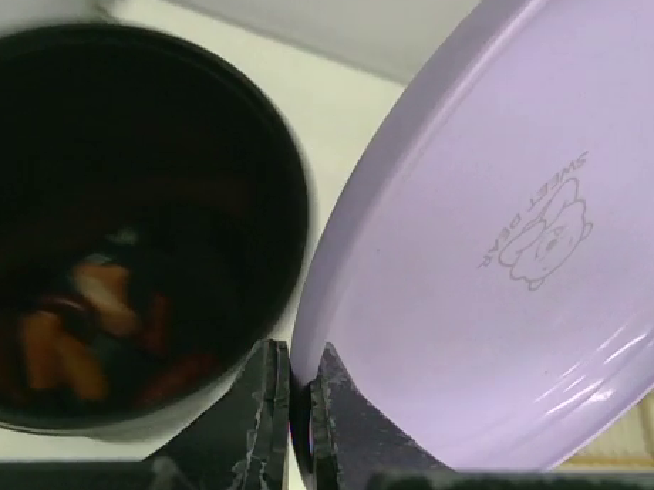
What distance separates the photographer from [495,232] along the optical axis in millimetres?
166

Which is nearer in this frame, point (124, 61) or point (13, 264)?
point (124, 61)

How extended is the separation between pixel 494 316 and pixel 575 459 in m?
0.48

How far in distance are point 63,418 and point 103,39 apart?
0.22 metres

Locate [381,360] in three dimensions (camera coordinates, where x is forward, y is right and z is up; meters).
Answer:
(0.164, 0.014, -0.031)

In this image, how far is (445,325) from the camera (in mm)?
177

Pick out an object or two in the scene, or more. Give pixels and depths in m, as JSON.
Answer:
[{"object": "black bin", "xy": [76, 218], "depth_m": 0.506}, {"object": "lilac plate", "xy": [609, 203], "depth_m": 0.193}]

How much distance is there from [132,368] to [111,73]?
0.26 meters

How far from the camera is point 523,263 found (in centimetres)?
18.3

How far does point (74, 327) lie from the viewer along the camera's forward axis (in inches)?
20.91

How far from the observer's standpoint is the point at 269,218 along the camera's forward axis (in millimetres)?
390

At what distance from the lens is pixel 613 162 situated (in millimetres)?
180

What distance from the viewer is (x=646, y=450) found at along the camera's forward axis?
0.61 metres

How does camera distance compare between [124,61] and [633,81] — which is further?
[124,61]

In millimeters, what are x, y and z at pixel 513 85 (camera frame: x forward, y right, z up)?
(135, 39, 34)

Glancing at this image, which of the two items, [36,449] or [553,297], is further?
[36,449]

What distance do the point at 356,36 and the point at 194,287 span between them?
1.176 feet

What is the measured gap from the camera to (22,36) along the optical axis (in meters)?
0.36
